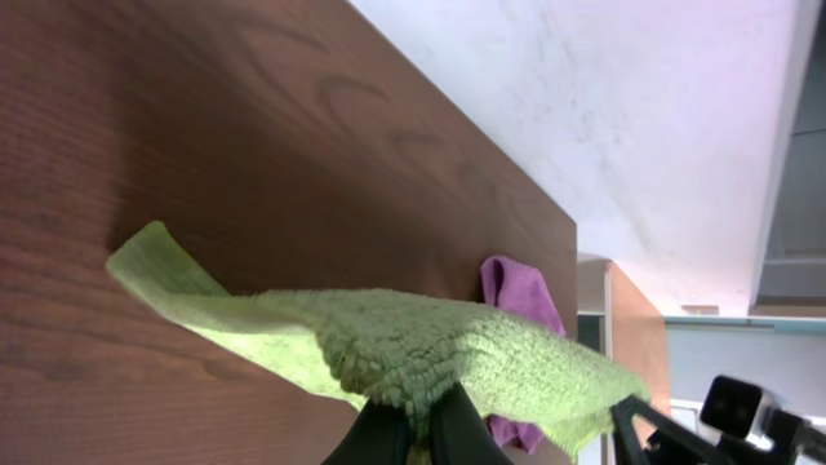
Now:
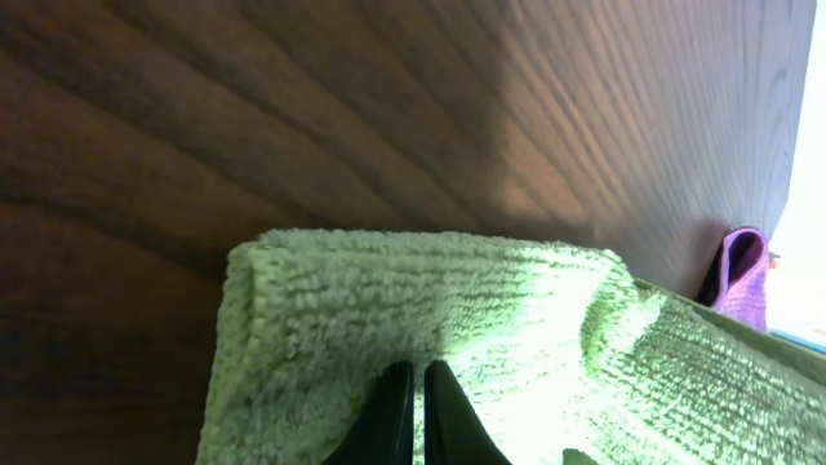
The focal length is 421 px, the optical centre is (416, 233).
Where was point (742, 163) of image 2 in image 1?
[463, 221]
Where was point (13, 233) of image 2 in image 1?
[55, 340]
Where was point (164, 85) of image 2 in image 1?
[87, 296]
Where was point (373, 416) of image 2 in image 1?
on the gripper
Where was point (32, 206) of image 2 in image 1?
[59, 333]
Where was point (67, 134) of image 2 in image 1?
[66, 314]
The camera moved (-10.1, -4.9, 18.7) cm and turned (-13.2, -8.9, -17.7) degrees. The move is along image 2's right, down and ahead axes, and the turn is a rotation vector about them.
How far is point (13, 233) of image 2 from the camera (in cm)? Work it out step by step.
In image 1: (55, 340)
Lens distortion: small
Without the rotation = (55, 340) rotated by (13.2, 8.9, 17.7) degrees = (157, 144)
Parallax in x = 157 − 13 = 144 px
Pixels from centre = 157 − 416 = -259 px
Depth = (focal length × move right − pixels from centre × move ahead) ÷ parallax = (421 × (-10.1) − (-259) × 18.7) ÷ 144 = (-4252.1 − (-4843.3)) ÷ 144 = 591.2 ÷ 144 = 4.1 cm
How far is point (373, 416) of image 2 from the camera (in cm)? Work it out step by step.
In image 1: it moves with the camera, so can't triangulate
Estimated depth ≈ 6.7 cm
